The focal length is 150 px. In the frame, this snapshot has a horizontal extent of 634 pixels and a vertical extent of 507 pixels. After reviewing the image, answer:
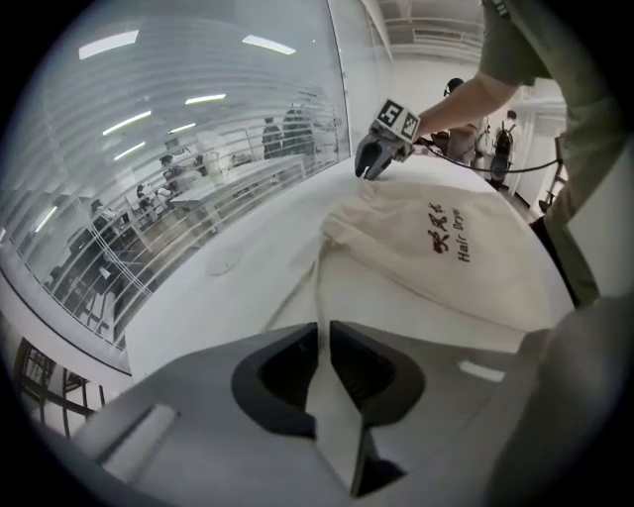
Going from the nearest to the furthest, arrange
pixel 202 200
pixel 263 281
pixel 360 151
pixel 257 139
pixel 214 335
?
pixel 214 335
pixel 263 281
pixel 202 200
pixel 257 139
pixel 360 151

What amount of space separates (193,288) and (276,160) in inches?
13.89

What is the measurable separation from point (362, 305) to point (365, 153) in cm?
38.7

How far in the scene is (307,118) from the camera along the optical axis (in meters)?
0.397

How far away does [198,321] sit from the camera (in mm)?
123

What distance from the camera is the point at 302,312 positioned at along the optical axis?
0.432 ft

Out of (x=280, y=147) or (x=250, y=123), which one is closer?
(x=250, y=123)

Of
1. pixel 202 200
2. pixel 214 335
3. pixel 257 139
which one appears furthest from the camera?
pixel 257 139

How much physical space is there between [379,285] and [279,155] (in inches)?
15.78

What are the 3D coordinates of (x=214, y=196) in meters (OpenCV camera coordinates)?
(-0.204, -0.109, 0.249)

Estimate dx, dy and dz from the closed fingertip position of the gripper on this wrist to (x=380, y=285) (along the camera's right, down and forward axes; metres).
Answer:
(0.054, -0.020, 0.030)

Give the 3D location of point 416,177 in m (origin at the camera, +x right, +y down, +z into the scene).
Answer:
(0.282, -0.214, 0.359)

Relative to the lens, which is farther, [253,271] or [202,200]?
[202,200]

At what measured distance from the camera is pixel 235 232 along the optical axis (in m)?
0.251

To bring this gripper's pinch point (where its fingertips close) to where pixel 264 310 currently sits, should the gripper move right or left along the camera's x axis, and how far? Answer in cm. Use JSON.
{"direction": "left", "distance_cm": 5.8}

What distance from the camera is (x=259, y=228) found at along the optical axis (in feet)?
0.815

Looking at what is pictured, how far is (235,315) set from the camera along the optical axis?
12.7 centimetres

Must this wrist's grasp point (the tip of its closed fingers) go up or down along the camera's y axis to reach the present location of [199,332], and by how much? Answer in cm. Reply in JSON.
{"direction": "down", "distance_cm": 2.6}

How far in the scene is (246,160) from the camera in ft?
0.938

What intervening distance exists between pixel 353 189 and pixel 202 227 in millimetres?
324

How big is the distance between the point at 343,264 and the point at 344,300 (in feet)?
0.146

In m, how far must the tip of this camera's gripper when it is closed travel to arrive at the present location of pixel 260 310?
0.066

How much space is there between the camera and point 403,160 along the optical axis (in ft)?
1.106

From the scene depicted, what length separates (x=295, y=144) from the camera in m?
0.390

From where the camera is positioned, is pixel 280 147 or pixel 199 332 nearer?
pixel 199 332

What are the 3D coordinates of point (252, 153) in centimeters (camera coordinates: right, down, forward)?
(-15.3, -22.6, 29.2)

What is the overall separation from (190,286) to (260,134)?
1.164 ft
